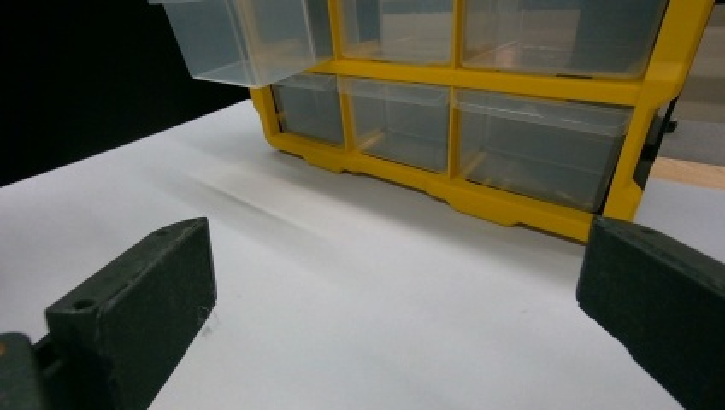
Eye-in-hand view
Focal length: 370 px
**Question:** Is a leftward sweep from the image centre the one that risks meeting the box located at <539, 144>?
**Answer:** no

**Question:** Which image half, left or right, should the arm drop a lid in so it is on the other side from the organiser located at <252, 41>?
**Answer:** right

